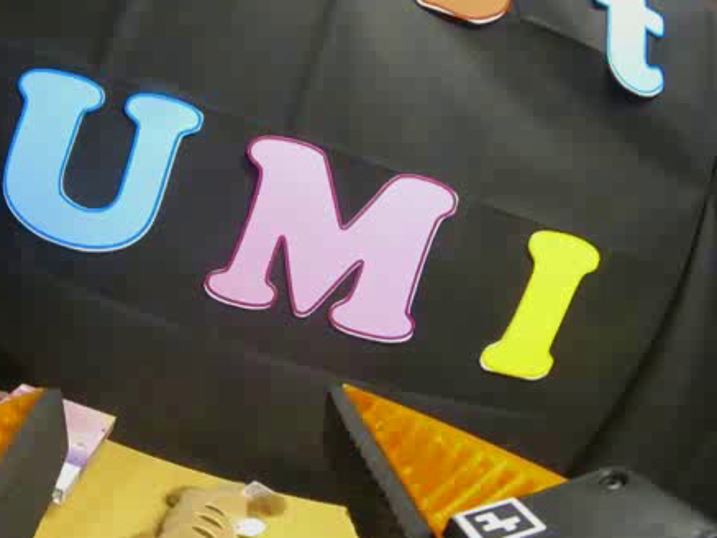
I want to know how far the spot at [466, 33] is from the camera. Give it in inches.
It's about 35.4 in away.
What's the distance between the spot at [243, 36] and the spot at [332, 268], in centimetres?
It's about 48.1 cm.
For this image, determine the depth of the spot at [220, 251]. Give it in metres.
It's roughly 0.862 m from the lens.
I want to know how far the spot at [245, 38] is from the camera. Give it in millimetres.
About 834 mm.
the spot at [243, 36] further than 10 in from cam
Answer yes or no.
yes
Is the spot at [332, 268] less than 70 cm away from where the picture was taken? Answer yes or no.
no
